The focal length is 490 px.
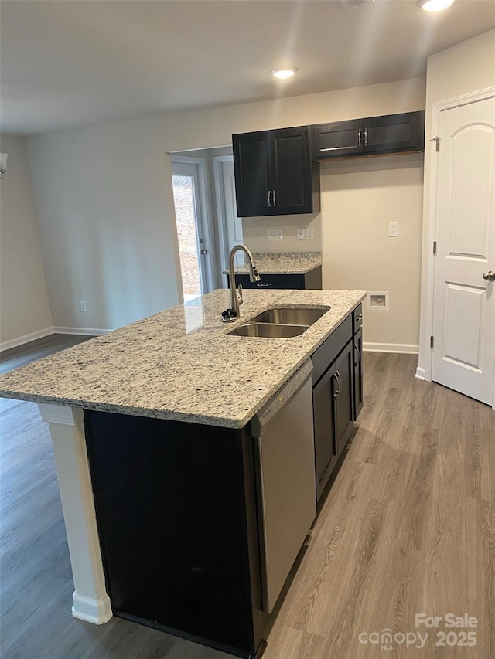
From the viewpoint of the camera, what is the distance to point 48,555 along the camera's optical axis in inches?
88.4

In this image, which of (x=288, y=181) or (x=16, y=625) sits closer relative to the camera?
(x=16, y=625)

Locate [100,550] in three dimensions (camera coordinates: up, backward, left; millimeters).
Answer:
(-811, -1813, 537)

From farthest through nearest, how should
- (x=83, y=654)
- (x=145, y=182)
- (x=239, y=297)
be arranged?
(x=145, y=182) > (x=239, y=297) > (x=83, y=654)

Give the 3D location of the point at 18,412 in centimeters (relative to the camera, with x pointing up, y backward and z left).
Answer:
(-66, -393, 182)

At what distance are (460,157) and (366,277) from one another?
1.52 meters

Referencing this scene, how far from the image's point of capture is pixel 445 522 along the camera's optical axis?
2277mm

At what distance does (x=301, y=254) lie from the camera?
4902 millimetres

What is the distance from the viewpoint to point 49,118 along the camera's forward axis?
4.95 meters

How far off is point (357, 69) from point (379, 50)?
45 centimetres

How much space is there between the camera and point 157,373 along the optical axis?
5.88 ft

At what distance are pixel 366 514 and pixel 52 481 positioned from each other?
1769 millimetres

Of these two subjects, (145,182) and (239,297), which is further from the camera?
(145,182)

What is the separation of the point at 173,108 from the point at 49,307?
306cm

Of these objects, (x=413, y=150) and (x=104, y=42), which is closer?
(x=104, y=42)

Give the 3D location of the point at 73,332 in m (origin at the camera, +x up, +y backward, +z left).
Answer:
(-0.04, -6.34, 2.24)

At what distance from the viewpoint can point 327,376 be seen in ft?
7.71

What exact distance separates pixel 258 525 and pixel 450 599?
85 centimetres

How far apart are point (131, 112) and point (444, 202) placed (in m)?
3.15

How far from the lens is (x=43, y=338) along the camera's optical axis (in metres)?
6.18

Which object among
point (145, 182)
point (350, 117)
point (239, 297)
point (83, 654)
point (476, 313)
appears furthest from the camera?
point (145, 182)

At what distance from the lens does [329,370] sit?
2.39m

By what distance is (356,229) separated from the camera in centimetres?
465
